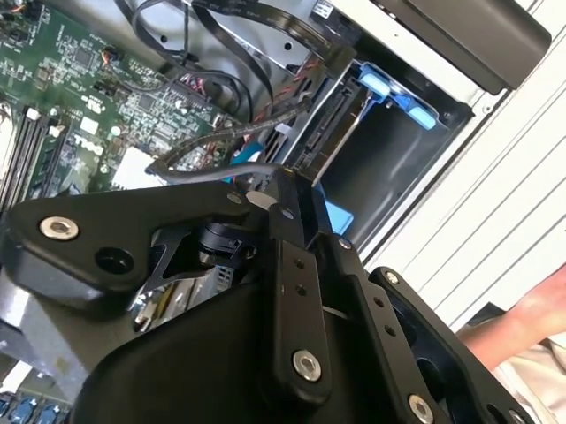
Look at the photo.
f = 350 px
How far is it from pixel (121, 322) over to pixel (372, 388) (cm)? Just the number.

5.4

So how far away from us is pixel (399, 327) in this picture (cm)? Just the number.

9.0

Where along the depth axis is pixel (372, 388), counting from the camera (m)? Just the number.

0.074

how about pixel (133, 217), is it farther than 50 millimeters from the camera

Yep

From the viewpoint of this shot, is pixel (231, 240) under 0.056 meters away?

Nope

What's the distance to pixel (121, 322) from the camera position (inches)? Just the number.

2.7

